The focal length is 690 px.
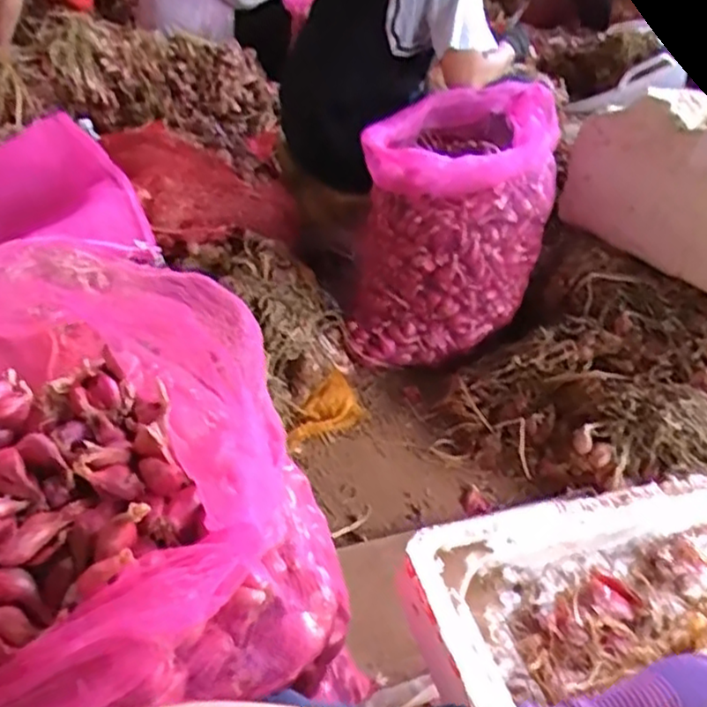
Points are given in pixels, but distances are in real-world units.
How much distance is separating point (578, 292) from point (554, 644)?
94.1 centimetres

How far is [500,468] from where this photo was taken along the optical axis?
1130 millimetres

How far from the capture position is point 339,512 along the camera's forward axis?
1.060 m

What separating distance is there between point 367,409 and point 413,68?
2.479 feet

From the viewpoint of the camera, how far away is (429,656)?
0.399 m

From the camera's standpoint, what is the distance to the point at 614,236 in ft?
4.315

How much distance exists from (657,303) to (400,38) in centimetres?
75.4

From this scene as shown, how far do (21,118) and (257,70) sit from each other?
2.363 ft

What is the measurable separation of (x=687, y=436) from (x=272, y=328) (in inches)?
27.02

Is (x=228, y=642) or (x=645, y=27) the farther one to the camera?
(x=645, y=27)

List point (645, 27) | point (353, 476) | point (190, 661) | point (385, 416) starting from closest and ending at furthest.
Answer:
point (190, 661), point (353, 476), point (385, 416), point (645, 27)

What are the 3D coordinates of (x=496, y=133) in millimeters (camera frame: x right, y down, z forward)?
(285, -437, 1375)

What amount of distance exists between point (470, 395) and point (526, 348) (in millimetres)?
128

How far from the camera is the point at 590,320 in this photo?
3.998 ft

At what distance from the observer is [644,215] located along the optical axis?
126.7cm

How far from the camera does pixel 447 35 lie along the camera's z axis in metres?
1.407

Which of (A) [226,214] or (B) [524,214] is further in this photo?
(A) [226,214]

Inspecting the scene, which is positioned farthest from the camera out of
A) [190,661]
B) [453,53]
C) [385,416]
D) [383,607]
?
[453,53]

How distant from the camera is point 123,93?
2.051 meters

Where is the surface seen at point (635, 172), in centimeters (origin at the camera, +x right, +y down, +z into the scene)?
(52.2, -33.6, 128.1)

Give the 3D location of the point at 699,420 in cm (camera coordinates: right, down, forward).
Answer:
(51.3, 9.9, 102.5)

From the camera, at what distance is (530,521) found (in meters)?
0.478

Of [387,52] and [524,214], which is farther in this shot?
[387,52]
